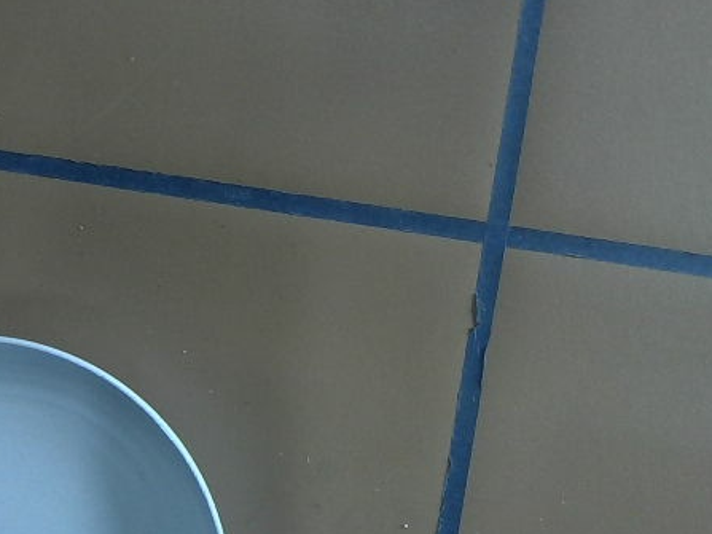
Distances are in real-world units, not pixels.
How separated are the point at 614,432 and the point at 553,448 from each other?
0.03 meters

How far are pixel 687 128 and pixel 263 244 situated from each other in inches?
7.96

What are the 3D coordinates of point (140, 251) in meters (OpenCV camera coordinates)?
(-0.102, -0.008, 0.345)

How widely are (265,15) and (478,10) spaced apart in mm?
99

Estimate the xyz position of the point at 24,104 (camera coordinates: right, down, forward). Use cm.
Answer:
(-15.7, -7.7, 34.2)

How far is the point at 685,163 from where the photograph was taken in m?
0.34

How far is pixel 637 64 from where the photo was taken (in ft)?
1.12

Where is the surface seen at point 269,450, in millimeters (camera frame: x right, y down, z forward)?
(-41, 87, 349)

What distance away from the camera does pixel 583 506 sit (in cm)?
34.9

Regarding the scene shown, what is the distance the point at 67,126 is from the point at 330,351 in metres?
0.16

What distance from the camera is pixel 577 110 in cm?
34.3

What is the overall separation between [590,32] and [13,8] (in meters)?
0.27

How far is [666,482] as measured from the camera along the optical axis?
34.9 cm

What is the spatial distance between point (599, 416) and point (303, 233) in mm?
162

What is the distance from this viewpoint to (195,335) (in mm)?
347

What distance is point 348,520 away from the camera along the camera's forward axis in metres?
0.35

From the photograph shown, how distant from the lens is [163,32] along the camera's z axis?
341 mm

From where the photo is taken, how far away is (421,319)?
0.35m
